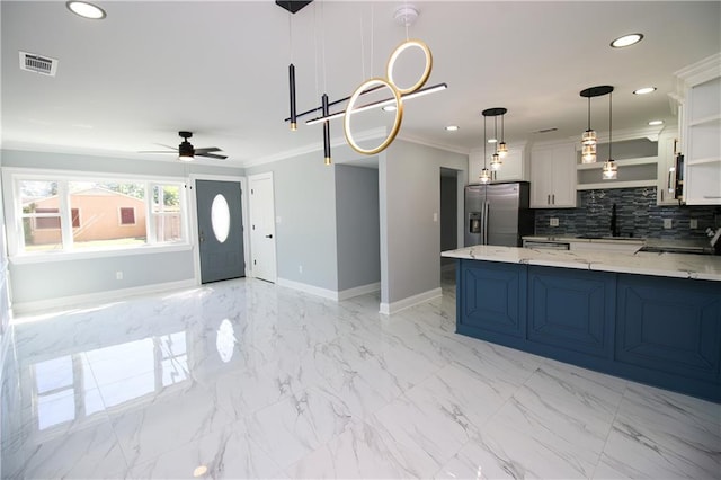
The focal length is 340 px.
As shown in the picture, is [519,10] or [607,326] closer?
[519,10]

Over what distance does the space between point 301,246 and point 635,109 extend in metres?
4.89

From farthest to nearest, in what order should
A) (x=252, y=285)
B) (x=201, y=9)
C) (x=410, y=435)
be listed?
(x=252, y=285)
(x=410, y=435)
(x=201, y=9)

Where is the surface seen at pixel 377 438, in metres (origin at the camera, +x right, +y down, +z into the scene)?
(0.11, 1.24, 2.13)

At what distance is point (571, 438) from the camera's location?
6.85ft

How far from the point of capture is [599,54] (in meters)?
2.45

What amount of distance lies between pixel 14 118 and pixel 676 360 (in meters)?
6.63

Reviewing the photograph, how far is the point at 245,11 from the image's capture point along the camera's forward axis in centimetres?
185

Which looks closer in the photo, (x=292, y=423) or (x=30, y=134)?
(x=292, y=423)

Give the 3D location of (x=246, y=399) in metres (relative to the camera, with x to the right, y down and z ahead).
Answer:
(-0.87, 1.22, 2.61)

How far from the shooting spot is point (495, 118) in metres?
4.07

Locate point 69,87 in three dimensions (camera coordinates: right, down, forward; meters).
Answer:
(-2.42, -1.27, 2.84)

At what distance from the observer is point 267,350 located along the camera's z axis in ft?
11.5

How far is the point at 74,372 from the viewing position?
313 cm

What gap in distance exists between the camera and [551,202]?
5508 mm

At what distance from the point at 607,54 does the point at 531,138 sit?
2890 mm

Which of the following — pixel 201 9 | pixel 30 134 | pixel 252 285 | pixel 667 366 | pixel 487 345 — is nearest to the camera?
pixel 201 9

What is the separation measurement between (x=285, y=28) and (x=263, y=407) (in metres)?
2.54

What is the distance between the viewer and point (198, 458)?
200 cm

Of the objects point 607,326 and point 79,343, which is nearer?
point 607,326

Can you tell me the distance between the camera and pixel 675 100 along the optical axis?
3.31 metres

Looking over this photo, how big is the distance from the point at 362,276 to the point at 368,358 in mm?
2540

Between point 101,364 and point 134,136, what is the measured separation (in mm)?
2996
